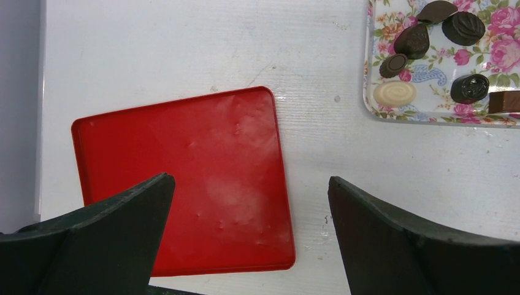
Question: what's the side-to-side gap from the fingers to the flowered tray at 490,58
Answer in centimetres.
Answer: right by 22.8 centimeters

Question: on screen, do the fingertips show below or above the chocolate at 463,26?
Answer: below

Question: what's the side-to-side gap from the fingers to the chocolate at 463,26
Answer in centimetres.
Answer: right by 19.5 centimeters

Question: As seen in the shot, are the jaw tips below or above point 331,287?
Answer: above

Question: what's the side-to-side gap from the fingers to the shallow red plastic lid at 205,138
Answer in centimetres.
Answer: left by 5.8 centimeters

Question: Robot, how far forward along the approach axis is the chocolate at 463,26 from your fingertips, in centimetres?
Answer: 16.7 centimeters

